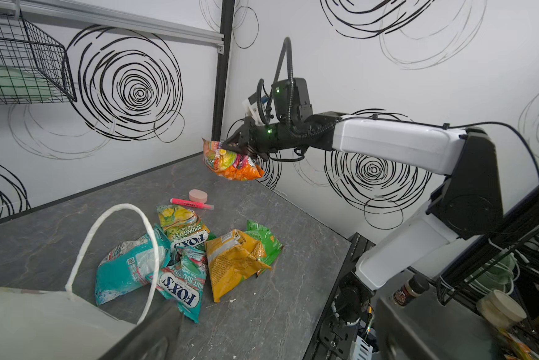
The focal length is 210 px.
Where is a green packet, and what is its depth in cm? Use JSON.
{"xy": [258, 231], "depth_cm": 56.7}
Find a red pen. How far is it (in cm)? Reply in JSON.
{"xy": [210, 208], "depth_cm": 67.8}
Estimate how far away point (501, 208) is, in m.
0.260
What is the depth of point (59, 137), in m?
0.535
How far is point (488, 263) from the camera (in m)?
0.580
